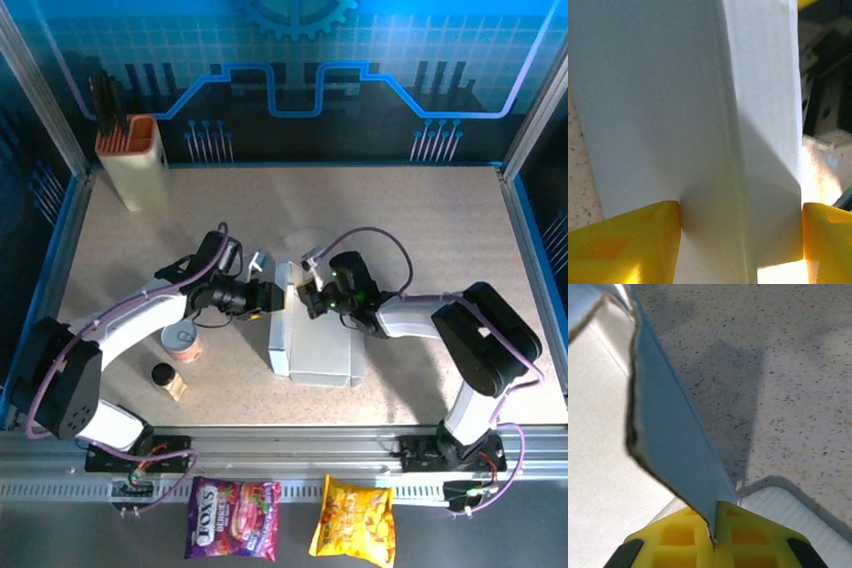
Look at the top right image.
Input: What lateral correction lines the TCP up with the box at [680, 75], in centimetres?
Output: It's 1.6 centimetres to the left.
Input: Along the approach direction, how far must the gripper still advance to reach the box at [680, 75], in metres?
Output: 0.008 metres in the pointing direction.
